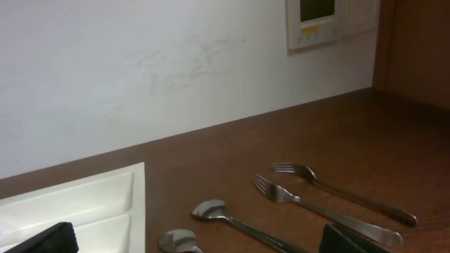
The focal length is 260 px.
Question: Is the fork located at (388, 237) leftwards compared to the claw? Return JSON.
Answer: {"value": false}

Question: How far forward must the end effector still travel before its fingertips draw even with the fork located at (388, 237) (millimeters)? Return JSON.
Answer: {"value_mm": 137}

